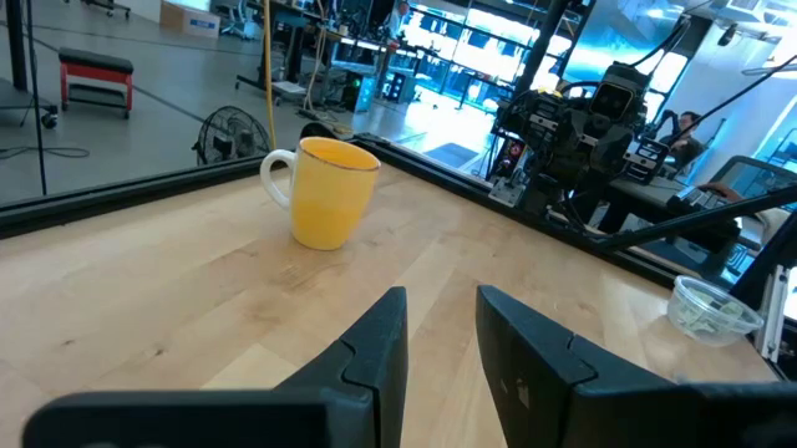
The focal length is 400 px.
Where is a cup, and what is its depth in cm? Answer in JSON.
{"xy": [333, 168], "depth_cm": 38.3}
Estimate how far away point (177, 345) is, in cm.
27.2
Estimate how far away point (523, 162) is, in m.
0.752
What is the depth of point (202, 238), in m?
0.391
